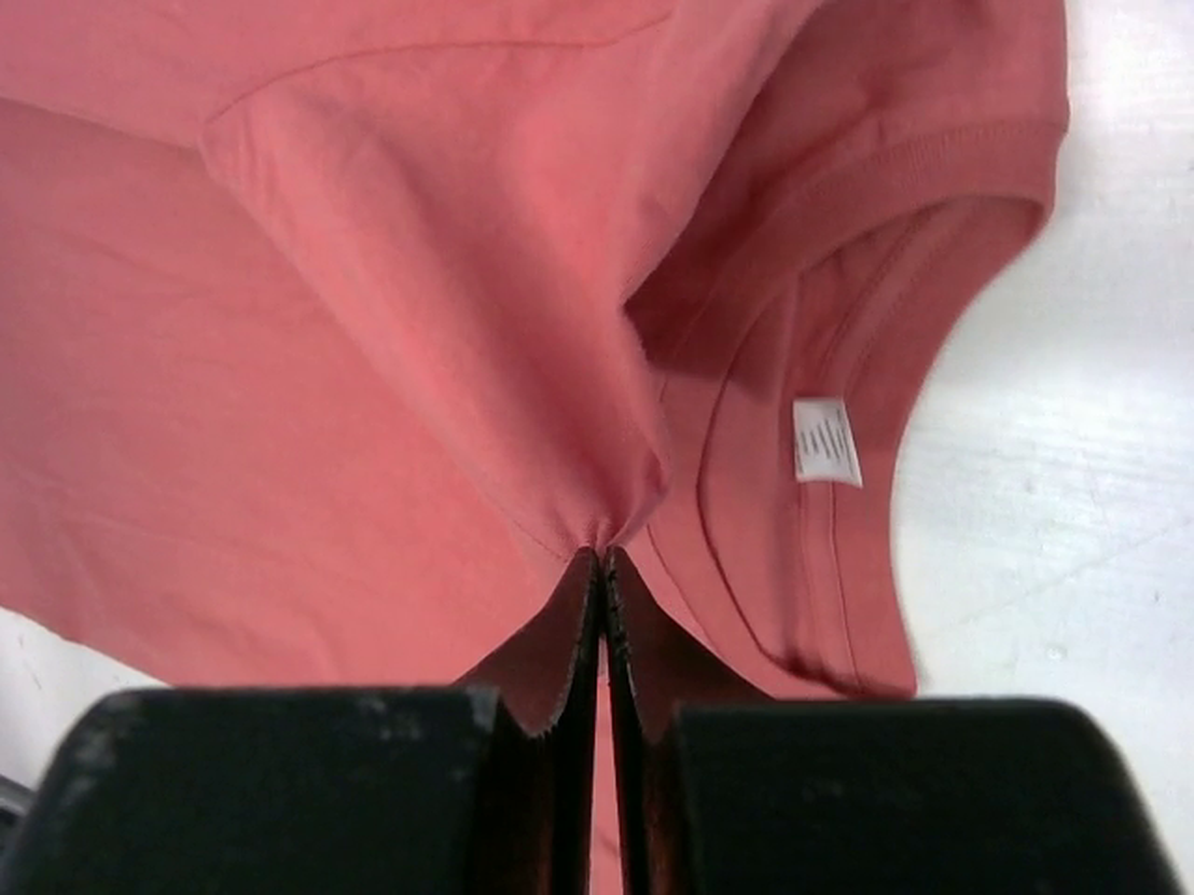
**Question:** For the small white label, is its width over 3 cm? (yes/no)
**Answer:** no

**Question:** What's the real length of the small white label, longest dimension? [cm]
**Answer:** 2.7

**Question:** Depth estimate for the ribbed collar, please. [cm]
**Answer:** 19.6

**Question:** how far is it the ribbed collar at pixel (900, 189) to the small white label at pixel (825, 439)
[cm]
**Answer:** 7.5

